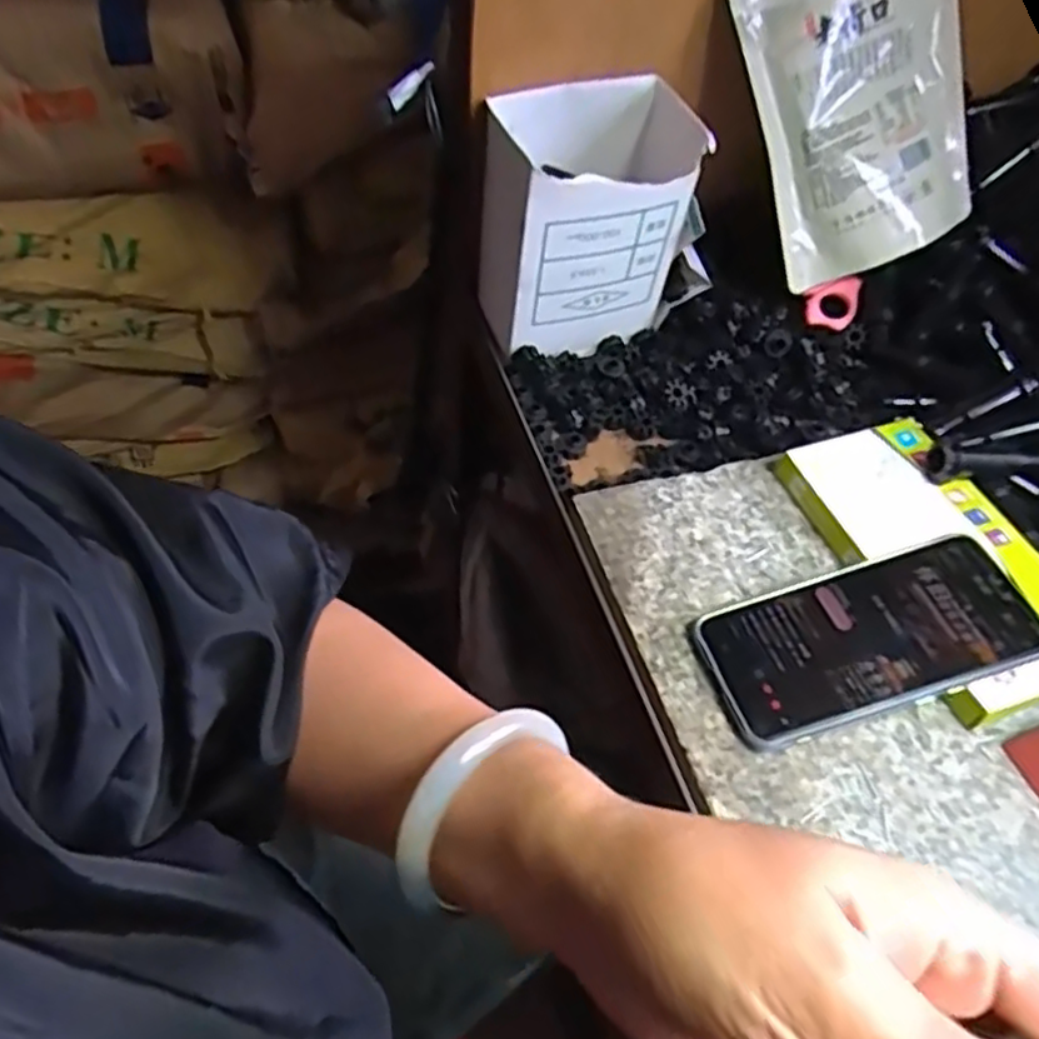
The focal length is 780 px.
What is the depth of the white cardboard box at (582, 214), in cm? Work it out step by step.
Opposite edges: (589, 79), (589, 355)
Real size ≈ 18.9 cm
Apparent size = 355 - 79 = 276 px
Depth = focal length · real size / apparent size = 780 · 18.9 / 276 = 53.4 cm
